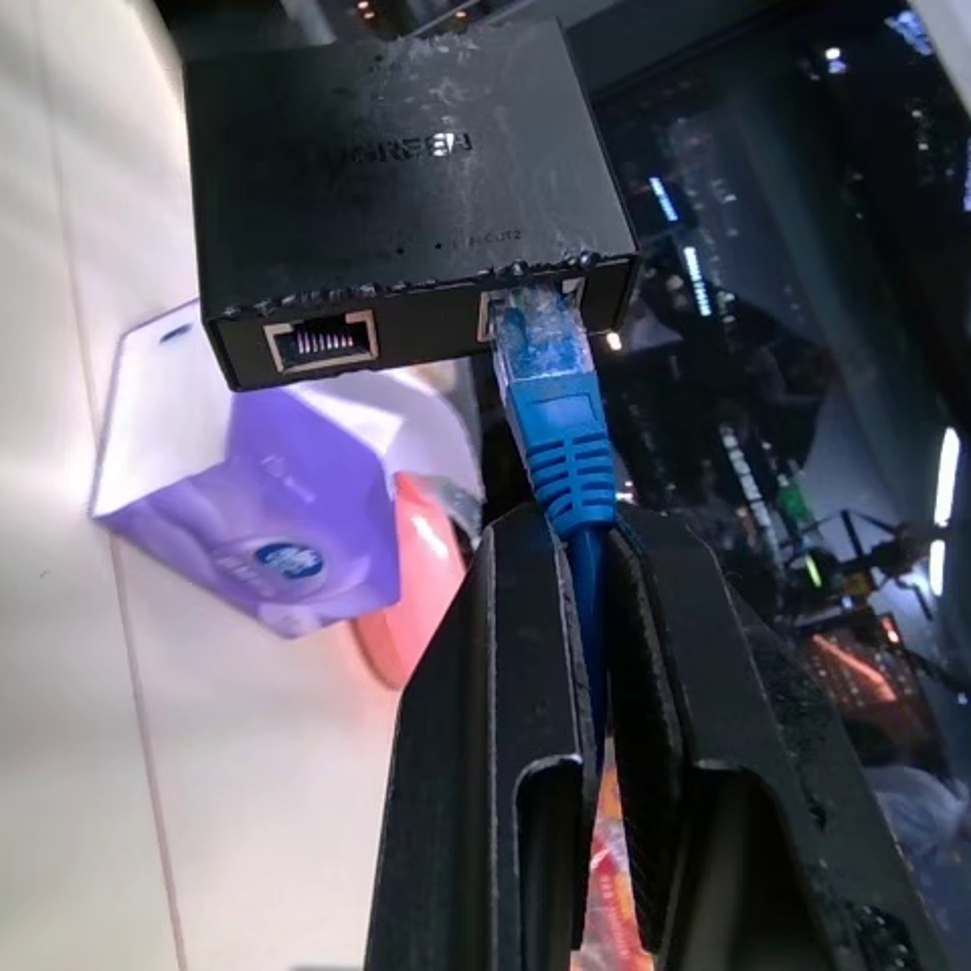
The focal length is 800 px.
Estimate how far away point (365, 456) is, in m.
0.354
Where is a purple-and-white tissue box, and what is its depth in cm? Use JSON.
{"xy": [259, 506], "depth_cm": 30.5}
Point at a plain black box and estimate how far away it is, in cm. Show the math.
Location: (401, 172)
Edge pixels: (197, 230), (607, 164)
Apparent size = √((607 − 197)² + (230 − 164)²) = 415 px
Real size ≈ 6.0 cm
Distance from the camera = focal length × real size / apparent size = 800 × 6.0 / 415 = 11.6 cm
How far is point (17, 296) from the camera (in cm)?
31.7
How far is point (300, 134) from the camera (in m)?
0.118
